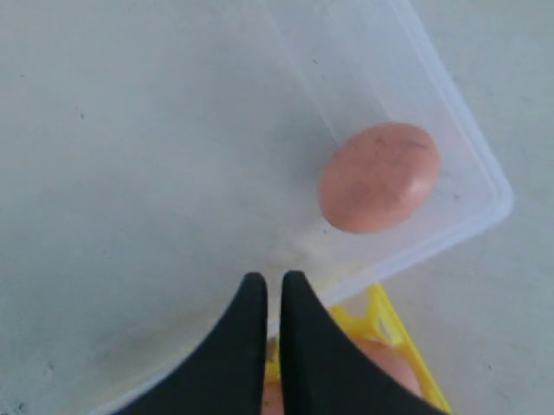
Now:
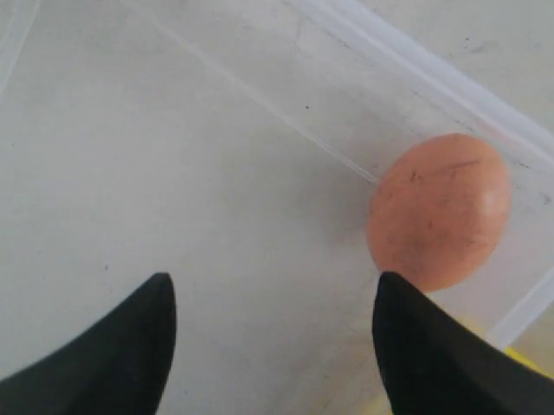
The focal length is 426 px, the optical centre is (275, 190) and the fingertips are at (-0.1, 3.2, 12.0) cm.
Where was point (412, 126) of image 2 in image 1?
[382, 110]
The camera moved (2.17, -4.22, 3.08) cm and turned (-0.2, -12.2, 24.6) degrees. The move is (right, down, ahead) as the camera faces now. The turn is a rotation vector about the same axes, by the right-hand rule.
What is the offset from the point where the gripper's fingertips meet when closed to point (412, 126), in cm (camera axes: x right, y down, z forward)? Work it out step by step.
In image 1: (382, 110)
Lens distortion: small
With the camera's turn undone = (382, 110) rotated by (0.2, 12.2, -24.6) degrees = (434, 43)
Parallax in y = 43 - 126 = -83 px
Pixels from centre = 43 - 190 = -147 px
Depth = (focal length * move down - pixels from centre * move ahead) / parallax = (426 * (-4.22) - (-147) * 3.08) / (-83) = (-1797.72 - (-452.76)) / (-83) = -1344.96 / (-83) = 16.2 cm
Right of the camera = (x - centre x) * depth / focal length = (412 - 275) * 16.2 / 426 = 5.2 cm
Down from the camera = (y - centre y) * depth / focal length = (126 - 190) * 16.2 / 426 = -2.4 cm
From the fingertips = (right, down, depth) - fingertips = (5.2, -2.4, 16.2) - (-0.1, 3.2, 12.0) = (5.3, -5.6, 4.2) cm
Between the fingers? no
